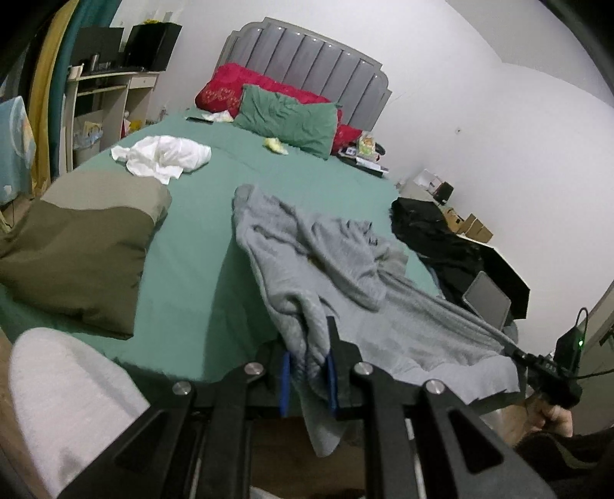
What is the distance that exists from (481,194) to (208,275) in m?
2.612

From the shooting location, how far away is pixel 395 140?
200.8cm

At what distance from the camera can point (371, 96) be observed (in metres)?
1.636

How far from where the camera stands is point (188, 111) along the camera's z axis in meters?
1.103

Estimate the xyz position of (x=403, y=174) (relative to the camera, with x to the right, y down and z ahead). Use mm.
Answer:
(1067, -940, 2293)

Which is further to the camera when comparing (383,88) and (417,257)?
(383,88)

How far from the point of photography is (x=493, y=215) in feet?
5.670

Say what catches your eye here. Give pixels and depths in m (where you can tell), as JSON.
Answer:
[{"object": "white garment", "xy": [161, 153], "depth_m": 0.521}, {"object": "large grey sweatshirt", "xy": [322, 261]}, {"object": "olive pillow", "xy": [84, 250]}, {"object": "green bedsheet", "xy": [191, 245], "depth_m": 0.410}]

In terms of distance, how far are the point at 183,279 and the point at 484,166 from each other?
2.843m

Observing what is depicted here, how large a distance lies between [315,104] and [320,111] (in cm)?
8.0

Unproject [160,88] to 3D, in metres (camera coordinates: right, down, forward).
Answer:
(-1.236, -1.477, 1.312)

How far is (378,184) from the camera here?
1.338 m

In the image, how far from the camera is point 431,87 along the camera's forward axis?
1.592m

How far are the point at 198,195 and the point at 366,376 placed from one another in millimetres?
577

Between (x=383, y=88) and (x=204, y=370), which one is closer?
(x=204, y=370)

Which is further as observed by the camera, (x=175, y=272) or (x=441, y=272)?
(x=441, y=272)

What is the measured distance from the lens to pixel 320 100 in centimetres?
139.5

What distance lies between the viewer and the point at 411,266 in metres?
0.695
